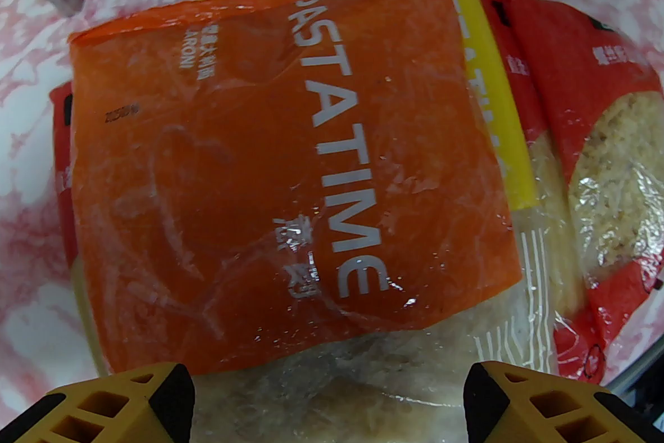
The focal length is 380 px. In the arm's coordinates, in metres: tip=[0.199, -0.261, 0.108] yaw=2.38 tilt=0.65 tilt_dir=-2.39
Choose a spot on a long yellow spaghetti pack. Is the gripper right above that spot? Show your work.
Long yellow spaghetti pack: pixel (484, 77)
Spot straight below the gripper: (303, 356)
Error right in the picture ≈ 0.084 m
Error up in the picture ≈ 0.113 m
Picture right, in the arm's axes = (cos(yaw), sin(yaw)) = (cos(2.38), sin(2.38)) = (-0.724, 0.690)
Picture up, in the arm's axes = (-sin(yaw), cos(yaw)) = (-0.690, -0.724)
Move = error right × picture right + error up × picture up = 0.084 × (-0.724, 0.690) + 0.113 × (-0.690, -0.724) = (-0.139, -0.024) m
Goal = tip + move = (0.199, -0.261) + (-0.139, -0.024) = (0.060, -0.285) m
Distance to move = √((-0.139)² + (-0.024)²) = 0.141 m
Lined up (within 0.02 m)? 0.141 ≥ 0.02, so no
